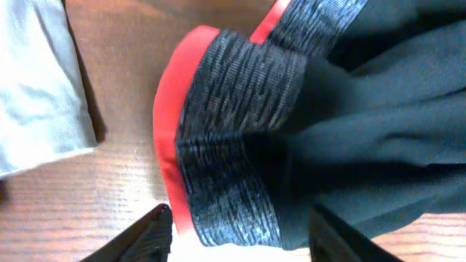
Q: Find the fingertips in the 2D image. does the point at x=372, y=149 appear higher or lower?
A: higher
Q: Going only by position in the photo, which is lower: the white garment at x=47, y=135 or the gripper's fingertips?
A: the gripper's fingertips
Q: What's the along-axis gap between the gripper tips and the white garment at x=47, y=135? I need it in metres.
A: 0.032
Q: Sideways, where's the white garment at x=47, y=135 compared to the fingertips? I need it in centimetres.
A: left: 9.2
